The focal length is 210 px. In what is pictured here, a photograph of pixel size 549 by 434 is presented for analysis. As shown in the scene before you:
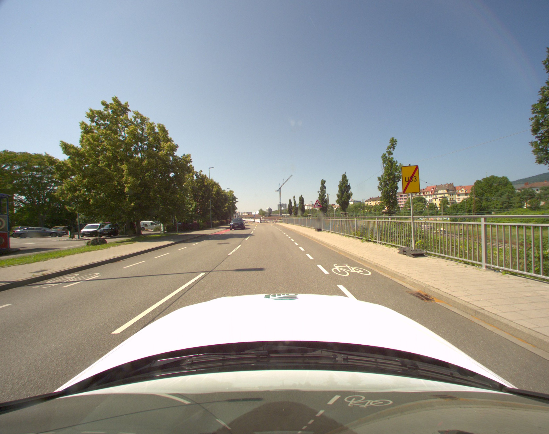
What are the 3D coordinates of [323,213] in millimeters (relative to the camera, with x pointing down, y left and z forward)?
(-252, -5640, 25676)

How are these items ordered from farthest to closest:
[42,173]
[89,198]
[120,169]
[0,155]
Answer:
[42,173], [0,155], [120,169], [89,198]

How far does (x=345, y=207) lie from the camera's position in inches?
738

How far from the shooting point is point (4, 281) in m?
5.45

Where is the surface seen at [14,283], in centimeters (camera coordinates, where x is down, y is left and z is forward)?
(174, 693, 539)

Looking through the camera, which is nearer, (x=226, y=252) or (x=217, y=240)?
(x=226, y=252)

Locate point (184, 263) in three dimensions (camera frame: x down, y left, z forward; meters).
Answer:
(1.63, 3.29, 7.18)

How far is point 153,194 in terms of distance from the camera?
1584 cm

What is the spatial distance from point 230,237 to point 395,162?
13180 millimetres

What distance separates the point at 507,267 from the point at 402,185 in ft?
10.6

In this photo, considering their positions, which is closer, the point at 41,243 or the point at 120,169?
the point at 120,169

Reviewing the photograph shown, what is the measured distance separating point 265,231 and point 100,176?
14477 millimetres

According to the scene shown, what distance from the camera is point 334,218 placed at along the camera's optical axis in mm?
16153

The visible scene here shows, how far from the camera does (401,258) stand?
258 inches

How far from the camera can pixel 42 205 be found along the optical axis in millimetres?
39864

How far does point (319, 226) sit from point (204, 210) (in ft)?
71.2

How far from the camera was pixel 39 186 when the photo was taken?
35824mm

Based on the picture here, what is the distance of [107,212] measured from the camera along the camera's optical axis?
48.9 feet

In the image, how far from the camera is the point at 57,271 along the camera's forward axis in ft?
21.2

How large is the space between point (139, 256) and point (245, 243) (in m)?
5.34

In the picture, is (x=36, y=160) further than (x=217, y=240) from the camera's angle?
Yes

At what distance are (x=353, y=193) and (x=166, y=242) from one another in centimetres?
1537

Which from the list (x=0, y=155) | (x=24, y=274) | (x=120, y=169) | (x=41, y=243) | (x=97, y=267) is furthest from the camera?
(x=0, y=155)
